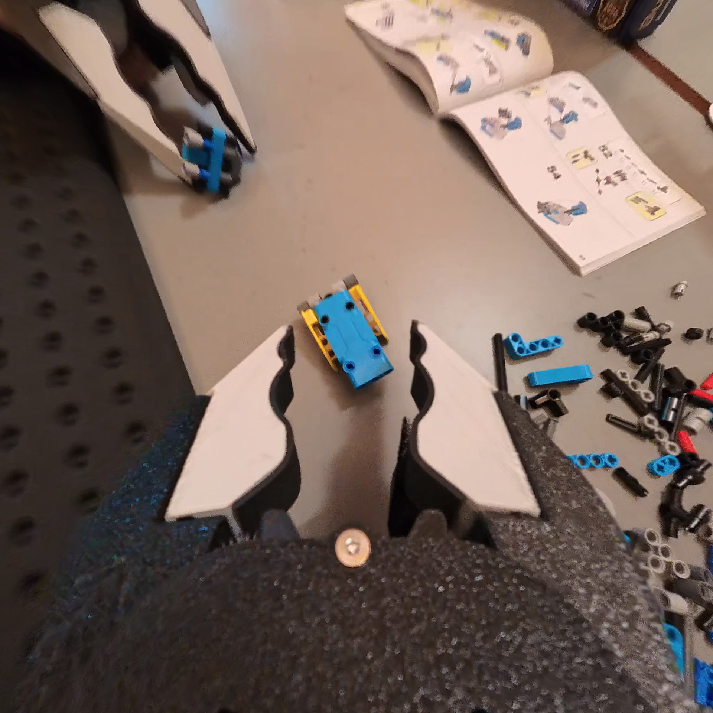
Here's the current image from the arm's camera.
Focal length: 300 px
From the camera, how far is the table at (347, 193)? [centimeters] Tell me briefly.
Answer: Roughly 22.9 centimetres from the viewpoint.
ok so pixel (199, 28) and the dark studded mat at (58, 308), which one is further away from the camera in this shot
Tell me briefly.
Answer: Pixel (199, 28).
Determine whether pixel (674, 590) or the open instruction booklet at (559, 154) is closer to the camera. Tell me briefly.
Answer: Pixel (674, 590) is nearer.
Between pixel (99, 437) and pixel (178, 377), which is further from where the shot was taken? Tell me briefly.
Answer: pixel (178, 377)
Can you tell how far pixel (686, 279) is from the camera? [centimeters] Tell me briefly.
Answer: About 20.8 centimetres from the camera.
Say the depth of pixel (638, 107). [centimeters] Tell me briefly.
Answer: It's 27.1 centimetres away.
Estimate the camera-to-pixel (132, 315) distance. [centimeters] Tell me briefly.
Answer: That's 16.9 centimetres.
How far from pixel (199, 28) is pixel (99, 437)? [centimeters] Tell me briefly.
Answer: approx 25.8 centimetres
